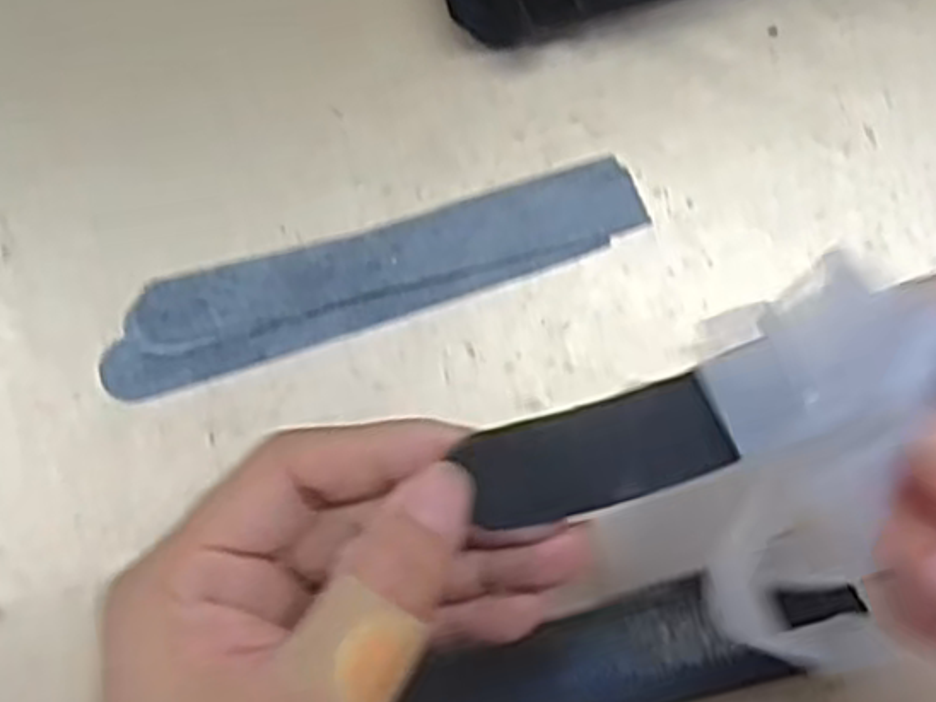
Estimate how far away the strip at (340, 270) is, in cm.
39.3
